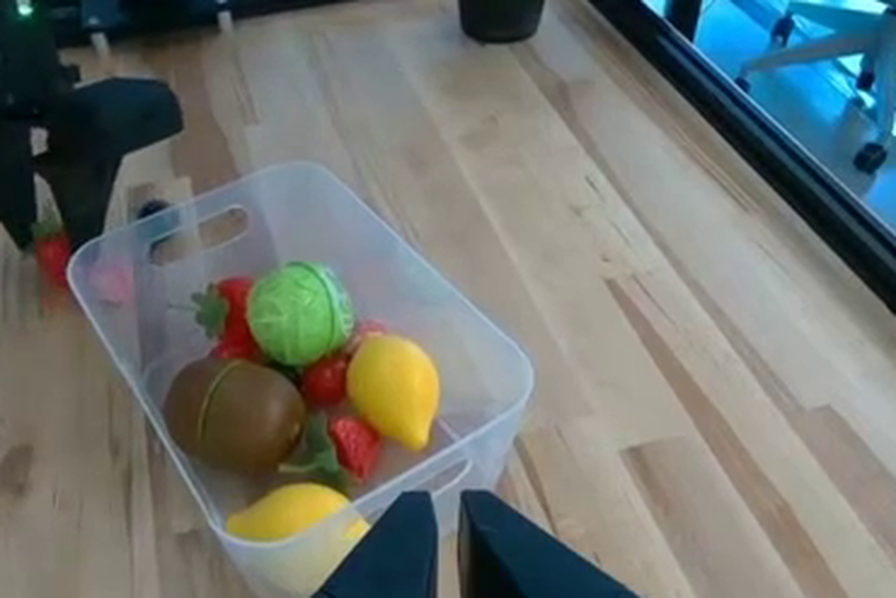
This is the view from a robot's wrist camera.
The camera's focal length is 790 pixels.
What's the grasp width for the yellow lemon located at (393, 374)? Use a full sentence.
The true width of the yellow lemon located at (393, 374) is 4.1 centimetres.
Work out how far the yellow lemon located at (393, 374) is from the produce located at (231, 403). Use a full sentence.
In the real scene, the yellow lemon located at (393, 374) and the produce located at (231, 403) are separated by 7.7 centimetres, point to point.
What's the grasp width for the produce located at (231, 403)? Use a full sentence.
Width-wise, the produce located at (231, 403) comes in at 6.5 centimetres.
